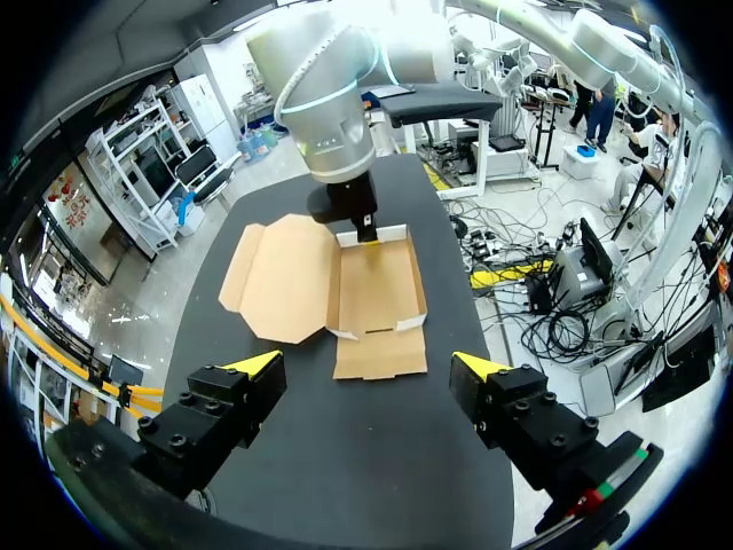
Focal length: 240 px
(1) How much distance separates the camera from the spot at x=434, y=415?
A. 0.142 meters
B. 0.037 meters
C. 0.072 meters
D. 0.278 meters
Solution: D.
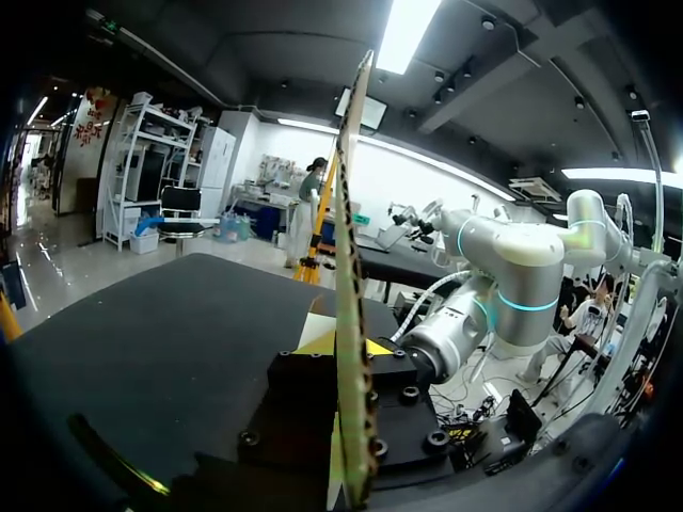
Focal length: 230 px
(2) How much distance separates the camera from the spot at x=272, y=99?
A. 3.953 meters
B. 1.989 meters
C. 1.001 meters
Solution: A.
